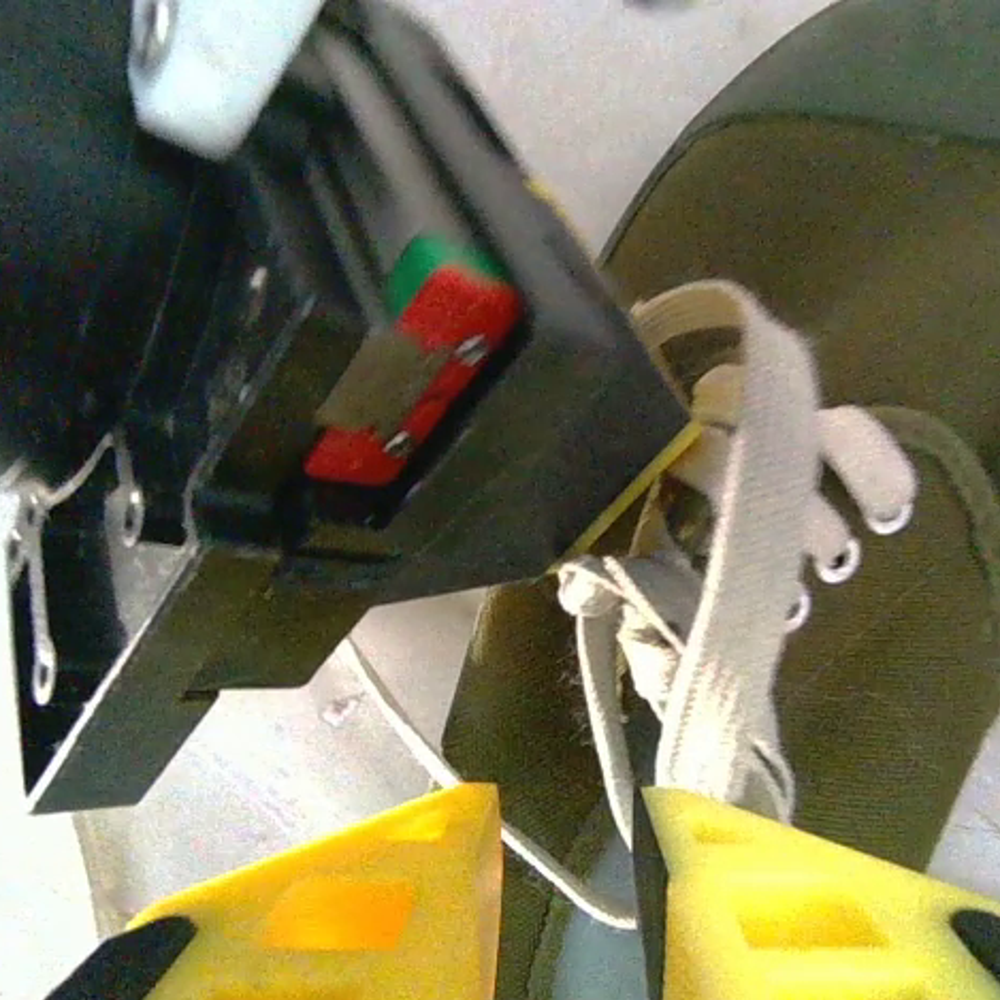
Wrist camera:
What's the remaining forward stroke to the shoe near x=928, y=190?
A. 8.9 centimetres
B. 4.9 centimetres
A
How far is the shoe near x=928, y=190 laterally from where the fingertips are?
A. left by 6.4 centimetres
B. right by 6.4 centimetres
B
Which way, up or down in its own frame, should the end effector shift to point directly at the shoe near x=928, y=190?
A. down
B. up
B
